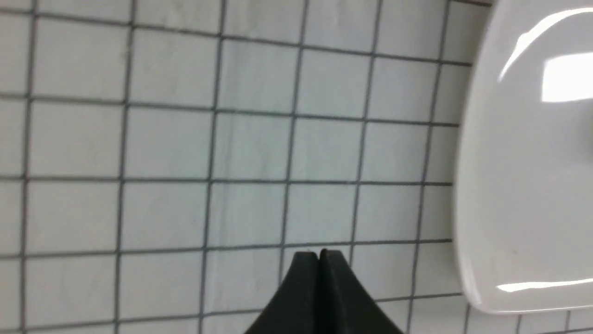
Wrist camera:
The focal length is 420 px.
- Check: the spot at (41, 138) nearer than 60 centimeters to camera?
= yes
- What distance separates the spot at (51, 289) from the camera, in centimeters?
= 24.1
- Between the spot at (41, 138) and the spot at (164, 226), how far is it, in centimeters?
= 8.2
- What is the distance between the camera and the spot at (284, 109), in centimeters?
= 26.6
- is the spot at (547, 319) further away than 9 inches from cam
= yes
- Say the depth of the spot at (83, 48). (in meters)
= 0.232
